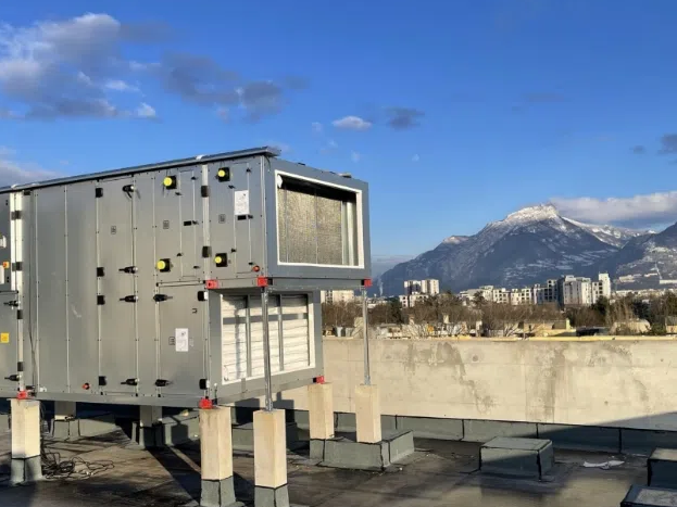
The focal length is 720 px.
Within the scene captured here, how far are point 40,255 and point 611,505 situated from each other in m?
10.4

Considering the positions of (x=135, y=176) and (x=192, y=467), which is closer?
(x=135, y=176)

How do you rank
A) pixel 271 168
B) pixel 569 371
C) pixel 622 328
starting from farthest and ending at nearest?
pixel 622 328
pixel 569 371
pixel 271 168

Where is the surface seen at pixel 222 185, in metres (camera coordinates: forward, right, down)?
(11.03, -1.79, -1.05)

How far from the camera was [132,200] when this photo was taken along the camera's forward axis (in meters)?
11.9

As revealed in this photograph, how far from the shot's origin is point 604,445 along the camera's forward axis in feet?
49.3

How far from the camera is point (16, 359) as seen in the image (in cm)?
1303

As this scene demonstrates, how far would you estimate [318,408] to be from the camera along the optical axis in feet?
46.5

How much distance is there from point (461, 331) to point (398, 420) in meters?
43.9

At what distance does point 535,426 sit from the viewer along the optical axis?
15.8 metres

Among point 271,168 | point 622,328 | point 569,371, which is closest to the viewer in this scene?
point 271,168

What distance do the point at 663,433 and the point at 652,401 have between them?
2.12 ft

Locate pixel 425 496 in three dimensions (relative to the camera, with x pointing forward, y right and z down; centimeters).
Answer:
(1160, 138, 388)

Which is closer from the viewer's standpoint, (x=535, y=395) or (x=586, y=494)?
(x=586, y=494)

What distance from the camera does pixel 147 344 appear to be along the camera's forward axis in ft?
37.8

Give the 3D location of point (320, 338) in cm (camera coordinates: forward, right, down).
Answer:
(1419, -37, 167)

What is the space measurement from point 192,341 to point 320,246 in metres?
2.90

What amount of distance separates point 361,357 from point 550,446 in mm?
5875

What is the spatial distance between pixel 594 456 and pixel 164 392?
8.55 metres

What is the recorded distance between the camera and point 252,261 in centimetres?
1066

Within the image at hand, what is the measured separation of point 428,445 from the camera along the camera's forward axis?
51.6ft

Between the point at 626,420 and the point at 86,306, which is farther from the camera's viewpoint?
the point at 626,420

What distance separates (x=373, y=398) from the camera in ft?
45.5
